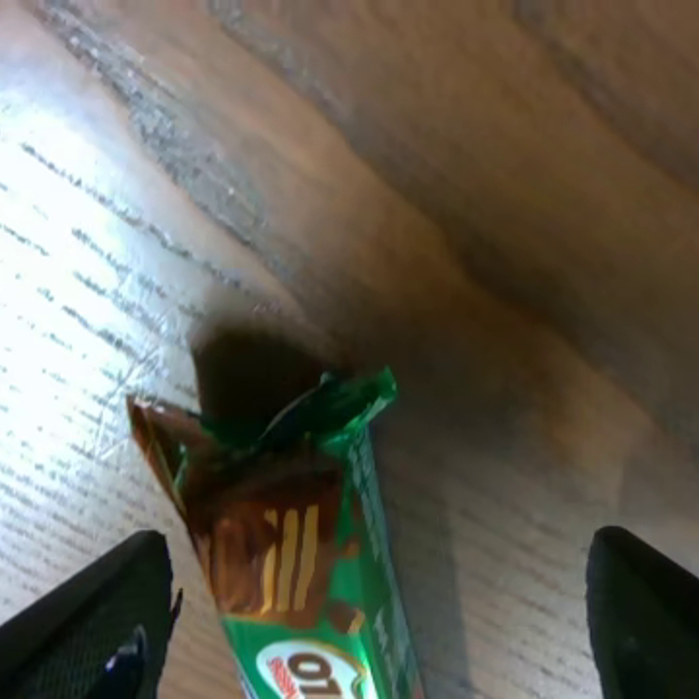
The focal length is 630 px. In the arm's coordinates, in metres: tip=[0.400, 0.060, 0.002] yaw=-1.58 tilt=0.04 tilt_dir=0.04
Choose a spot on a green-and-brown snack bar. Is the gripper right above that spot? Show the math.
Green-and-brown snack bar: at (290, 544)
Spot straight below the gripper: (369, 578)
Error right in the image ≈ -0.010 m
Error up in the image ≈ 0.013 m
Image right, in the arm's axes = (cos(yaw), sin(yaw)) = (cos(-1.58), sin(-1.58)) = (-0.009, -1.000)
Image up, in the arm's axes = (-sin(yaw), cos(yaw)) = (1.000, -0.009)
Move = error right · image right + error up · image up = -0.010 · (-0.009, -1.000) + 0.013 · (1.000, -0.009) = (0.013, 0.010) m
Target = tip + move = (0.400, 0.060) + (0.013, 0.010) = (0.413, 0.070) m
Length of the move = √(0.013² + 0.010²) = 0.016 m
Lined up (within 0.02 m)? 0.016 < 0.02, so yes
